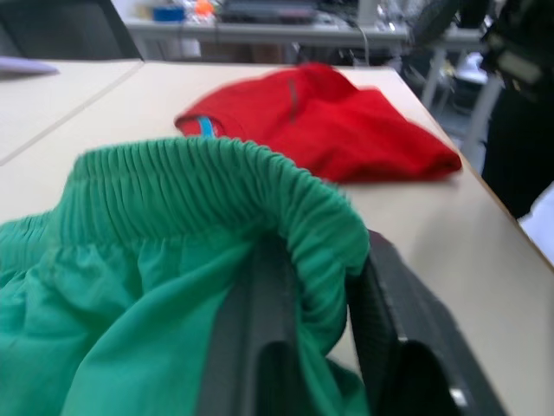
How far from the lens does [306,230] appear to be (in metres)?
0.072

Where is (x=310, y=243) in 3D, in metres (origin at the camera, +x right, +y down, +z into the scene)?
(0.007, 0.007, 0.070)

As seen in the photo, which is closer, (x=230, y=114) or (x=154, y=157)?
(x=154, y=157)

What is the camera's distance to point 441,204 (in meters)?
0.241

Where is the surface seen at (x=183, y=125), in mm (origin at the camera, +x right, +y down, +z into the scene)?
(-88, -79, 324)

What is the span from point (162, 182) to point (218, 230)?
2.0 cm

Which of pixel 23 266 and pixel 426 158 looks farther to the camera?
pixel 426 158

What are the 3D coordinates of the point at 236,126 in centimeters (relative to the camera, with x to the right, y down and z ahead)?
(-3.3, -6.8, 28.7)

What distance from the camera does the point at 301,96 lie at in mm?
328

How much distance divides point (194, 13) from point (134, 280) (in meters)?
1.350

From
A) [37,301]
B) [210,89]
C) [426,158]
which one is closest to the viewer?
[37,301]

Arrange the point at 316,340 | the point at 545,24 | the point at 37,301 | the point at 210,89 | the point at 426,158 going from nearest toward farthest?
the point at 316,340 → the point at 37,301 → the point at 545,24 → the point at 426,158 → the point at 210,89

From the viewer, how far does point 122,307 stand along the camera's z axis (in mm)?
92

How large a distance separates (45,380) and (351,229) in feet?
0.293

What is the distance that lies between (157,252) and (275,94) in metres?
0.270

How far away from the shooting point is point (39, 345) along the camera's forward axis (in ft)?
0.299

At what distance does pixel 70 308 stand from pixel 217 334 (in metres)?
0.061

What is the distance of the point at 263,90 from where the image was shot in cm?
33.8

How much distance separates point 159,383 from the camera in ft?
0.247

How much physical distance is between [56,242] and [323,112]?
0.832 ft

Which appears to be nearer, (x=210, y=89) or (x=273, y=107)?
(x=273, y=107)

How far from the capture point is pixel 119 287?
0.308 feet

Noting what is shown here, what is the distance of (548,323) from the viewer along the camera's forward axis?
160 millimetres
